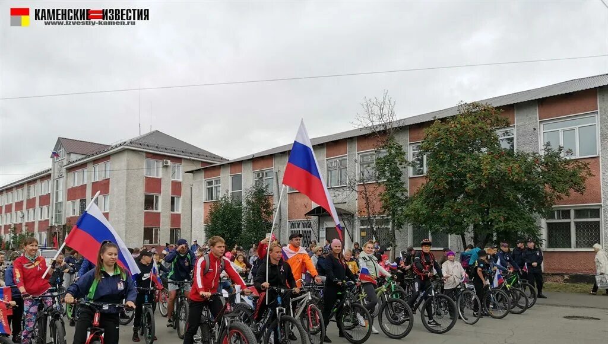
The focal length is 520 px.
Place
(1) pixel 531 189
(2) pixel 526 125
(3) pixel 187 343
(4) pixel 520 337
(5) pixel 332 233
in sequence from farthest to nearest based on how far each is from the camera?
(5) pixel 332 233
(2) pixel 526 125
(1) pixel 531 189
(4) pixel 520 337
(3) pixel 187 343

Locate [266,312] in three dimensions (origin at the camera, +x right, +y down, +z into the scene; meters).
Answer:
(-0.59, 2.21, 8.22)

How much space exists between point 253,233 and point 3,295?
75.9 feet

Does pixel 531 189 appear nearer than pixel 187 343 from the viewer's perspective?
No

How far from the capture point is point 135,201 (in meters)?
41.9

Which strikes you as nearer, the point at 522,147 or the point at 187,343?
the point at 187,343

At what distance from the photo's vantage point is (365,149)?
87.2ft

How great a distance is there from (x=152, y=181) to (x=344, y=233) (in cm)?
2230

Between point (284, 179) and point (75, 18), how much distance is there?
37.5 feet

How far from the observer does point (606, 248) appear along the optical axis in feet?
59.3

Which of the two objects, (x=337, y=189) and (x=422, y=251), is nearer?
(x=422, y=251)

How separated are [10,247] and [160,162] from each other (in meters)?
22.5

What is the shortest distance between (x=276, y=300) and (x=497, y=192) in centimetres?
1162

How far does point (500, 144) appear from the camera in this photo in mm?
20438

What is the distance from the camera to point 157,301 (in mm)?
12781

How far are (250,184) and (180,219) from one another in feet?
46.7

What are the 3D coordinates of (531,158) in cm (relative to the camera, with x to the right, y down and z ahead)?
(768, -45, 1766)

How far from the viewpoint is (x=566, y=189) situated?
55.1ft

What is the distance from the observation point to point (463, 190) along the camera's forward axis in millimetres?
18109

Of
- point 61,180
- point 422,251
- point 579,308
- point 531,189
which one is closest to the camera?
point 422,251

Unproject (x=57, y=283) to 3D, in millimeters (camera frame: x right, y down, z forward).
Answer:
(-6090, 2763, 12891)

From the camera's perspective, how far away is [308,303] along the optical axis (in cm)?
834

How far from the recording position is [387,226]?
2447cm
